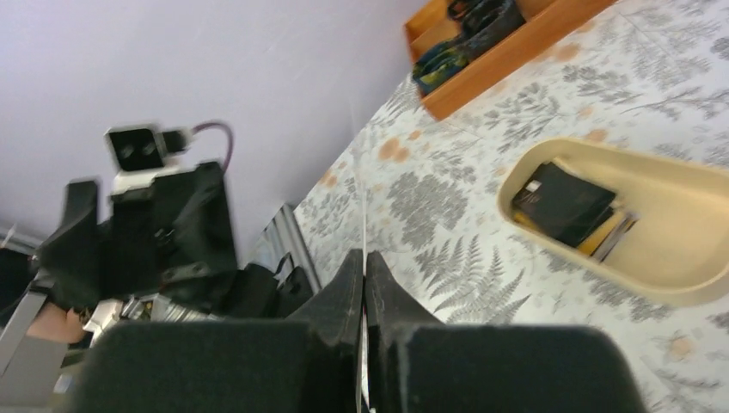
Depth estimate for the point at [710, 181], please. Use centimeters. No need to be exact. 27 cm
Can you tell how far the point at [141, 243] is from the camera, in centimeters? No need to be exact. 30 cm
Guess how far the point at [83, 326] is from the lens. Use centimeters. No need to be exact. 122 cm
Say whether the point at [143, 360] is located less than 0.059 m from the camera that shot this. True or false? true
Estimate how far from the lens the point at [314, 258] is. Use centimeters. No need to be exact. 63 cm
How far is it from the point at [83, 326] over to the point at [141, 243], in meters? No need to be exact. 1.25 m
